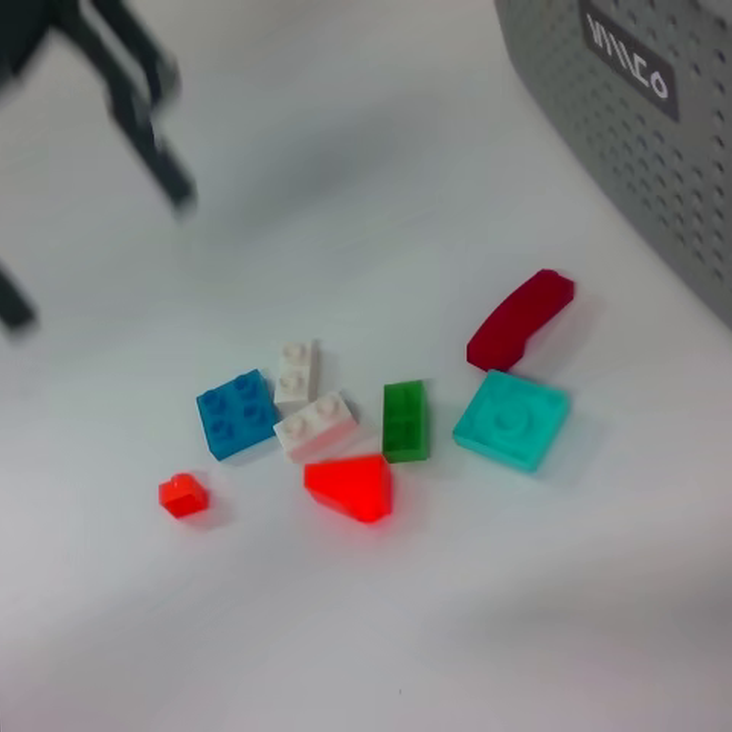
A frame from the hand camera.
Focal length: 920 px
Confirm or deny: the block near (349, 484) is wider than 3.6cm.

Nope

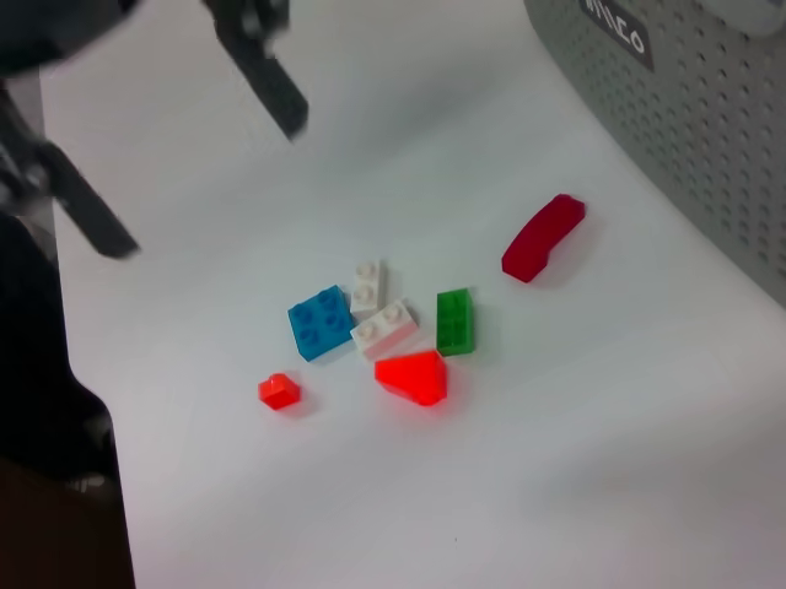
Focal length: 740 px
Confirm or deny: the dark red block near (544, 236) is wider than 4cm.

Nope

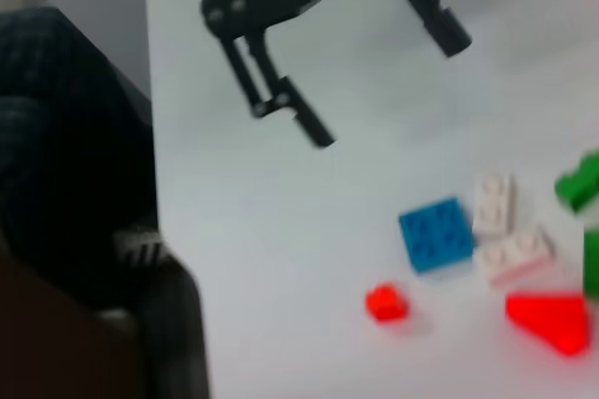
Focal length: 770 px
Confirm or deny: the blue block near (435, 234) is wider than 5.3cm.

Nope

